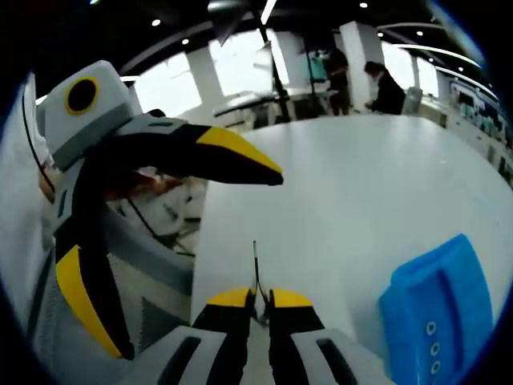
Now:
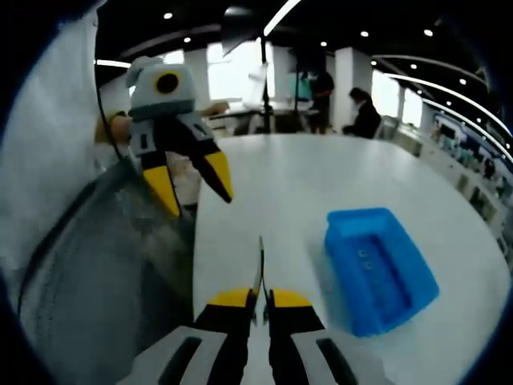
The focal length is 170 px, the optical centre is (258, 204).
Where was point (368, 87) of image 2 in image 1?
[380, 59]
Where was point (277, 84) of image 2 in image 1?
[289, 69]
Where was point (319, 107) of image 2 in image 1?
[337, 86]
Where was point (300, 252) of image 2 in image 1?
[342, 320]
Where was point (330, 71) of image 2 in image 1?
[341, 48]
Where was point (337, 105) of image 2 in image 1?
[355, 82]
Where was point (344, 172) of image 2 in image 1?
[389, 164]
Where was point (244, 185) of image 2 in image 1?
[260, 203]
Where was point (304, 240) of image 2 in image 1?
[349, 297]
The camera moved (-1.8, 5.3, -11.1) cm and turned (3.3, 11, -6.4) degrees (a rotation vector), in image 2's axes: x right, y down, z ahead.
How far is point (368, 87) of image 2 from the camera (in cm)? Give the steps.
In image 1: (380, 59)
Lens distortion: too large to triangulate
Depth by eye ~ 241.9 cm
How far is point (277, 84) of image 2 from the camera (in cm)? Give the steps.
In image 1: (289, 69)
Lens distortion: too large to triangulate
Depth by eye ~ 318.5 cm
